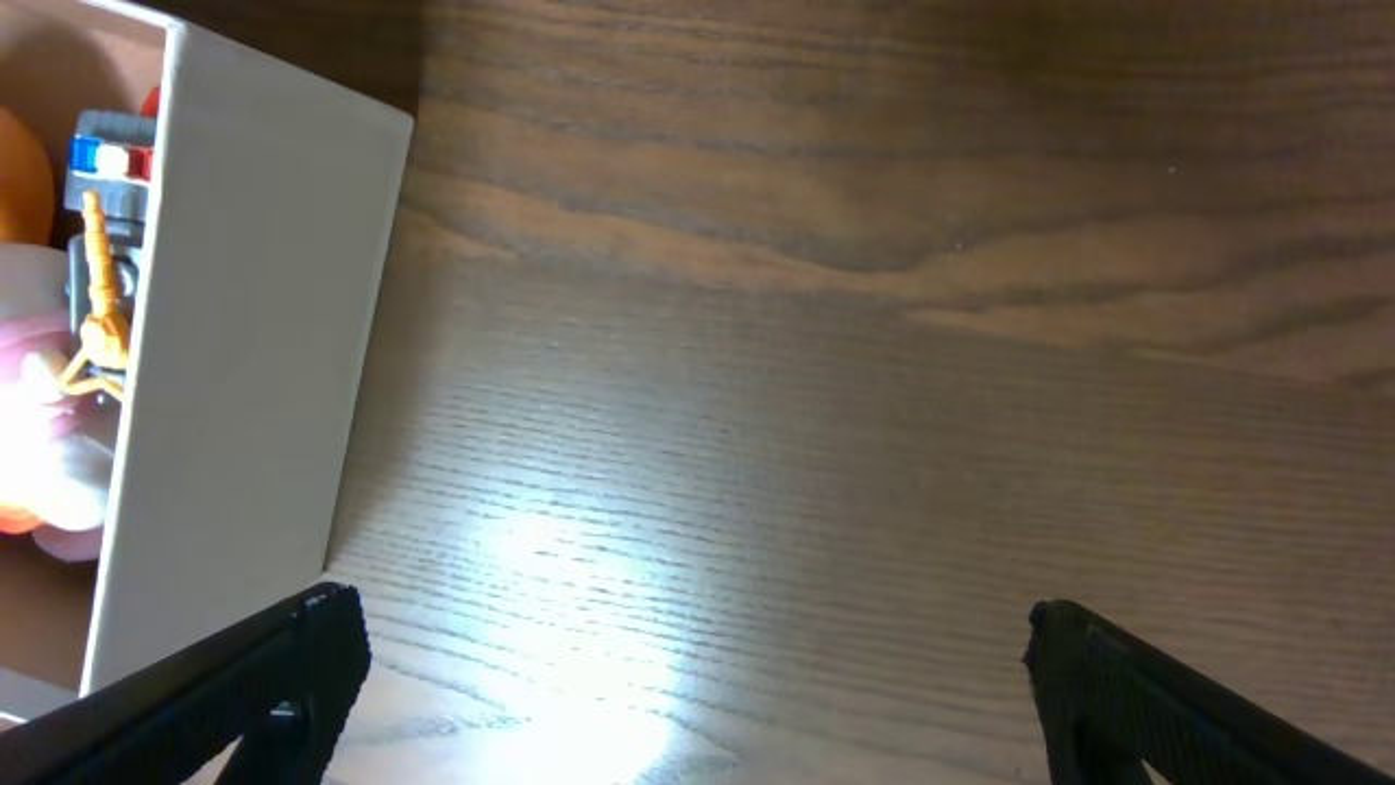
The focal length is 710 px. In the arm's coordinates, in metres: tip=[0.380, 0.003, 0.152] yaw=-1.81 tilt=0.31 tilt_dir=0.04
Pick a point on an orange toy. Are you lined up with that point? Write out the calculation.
Orange toy: pixel (31, 208)
Going straight down, the gripper lands at: (733, 425)
Offset right in the image ~ -0.246 m
Offset up in the image ~ 0.078 m
Image right, in the arm's axes = (cos(yaw), sin(yaw)) = (cos(-1.81), sin(-1.81)) = (-0.237, -0.972)
Image up, in the arm's axes = (-sin(yaw), cos(yaw)) = (0.972, -0.237)
Move = offset right * image right + offset up * image up = -0.246 * (-0.237, -0.972) + 0.078 * (0.972, -0.237) = (0.134, 0.221) m
Target = tip + move = (0.380, 0.003) + (0.134, 0.221) = (0.514, 0.224) m
Length of the move = sqrt(0.134**2 + 0.221**2) = 0.258 m
Lined up (within 0.02 m)? 0.258 >= 0.02, so no
